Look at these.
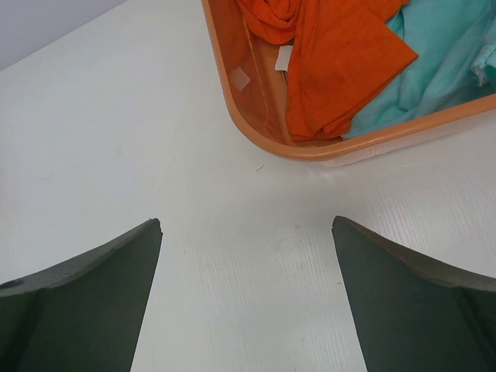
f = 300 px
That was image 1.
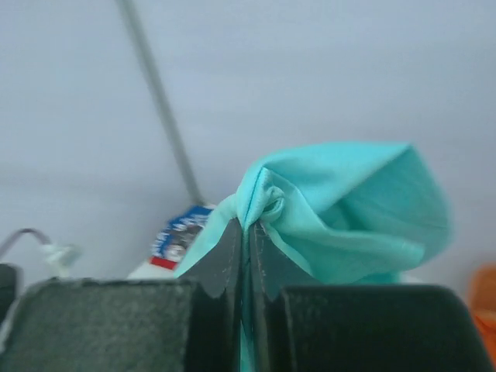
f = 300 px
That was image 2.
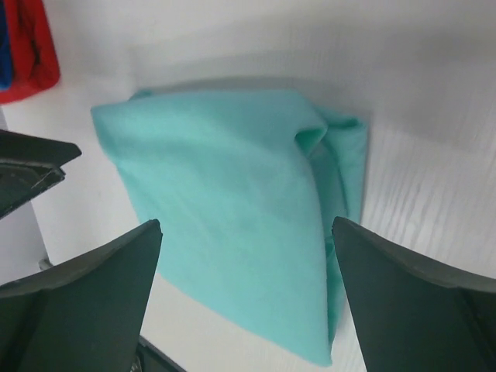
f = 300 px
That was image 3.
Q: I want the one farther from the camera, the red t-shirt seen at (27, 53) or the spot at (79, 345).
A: red t-shirt seen at (27, 53)
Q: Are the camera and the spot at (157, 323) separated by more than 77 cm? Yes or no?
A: No.
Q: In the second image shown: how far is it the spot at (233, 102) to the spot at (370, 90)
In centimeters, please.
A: 38.0
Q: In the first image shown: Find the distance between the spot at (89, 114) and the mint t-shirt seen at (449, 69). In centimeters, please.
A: 52.3
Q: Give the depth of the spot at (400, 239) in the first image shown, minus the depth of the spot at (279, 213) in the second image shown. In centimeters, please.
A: 19.2
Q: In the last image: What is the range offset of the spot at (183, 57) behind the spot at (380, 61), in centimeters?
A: 8.6
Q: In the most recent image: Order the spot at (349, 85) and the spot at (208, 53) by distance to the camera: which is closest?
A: spot at (349, 85)
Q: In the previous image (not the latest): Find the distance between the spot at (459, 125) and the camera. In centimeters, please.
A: 53.1
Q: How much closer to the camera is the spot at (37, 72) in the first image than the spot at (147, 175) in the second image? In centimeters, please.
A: 42.3
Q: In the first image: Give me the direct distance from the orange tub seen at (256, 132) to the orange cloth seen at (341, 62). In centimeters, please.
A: 14.2
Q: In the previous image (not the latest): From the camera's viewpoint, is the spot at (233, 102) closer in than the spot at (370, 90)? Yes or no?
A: No.
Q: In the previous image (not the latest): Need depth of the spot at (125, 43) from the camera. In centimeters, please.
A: 84.0
